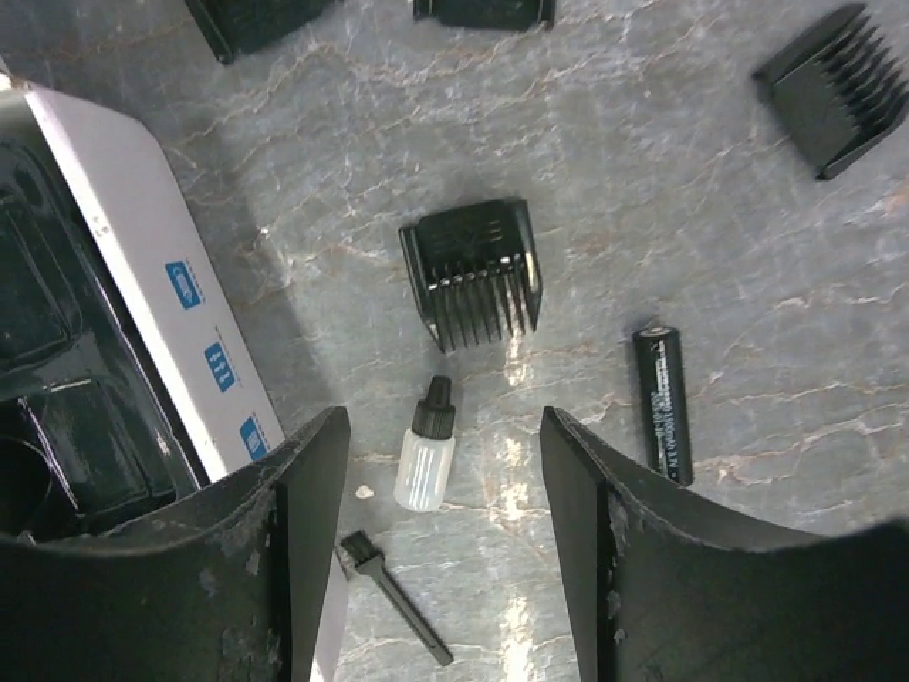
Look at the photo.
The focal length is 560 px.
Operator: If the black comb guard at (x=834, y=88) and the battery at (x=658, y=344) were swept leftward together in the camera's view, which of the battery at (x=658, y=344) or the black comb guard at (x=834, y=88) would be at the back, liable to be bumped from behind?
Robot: The black comb guard
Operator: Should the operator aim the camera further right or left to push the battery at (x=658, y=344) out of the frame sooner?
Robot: Left
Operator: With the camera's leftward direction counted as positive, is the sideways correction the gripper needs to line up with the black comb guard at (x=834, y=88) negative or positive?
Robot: Negative
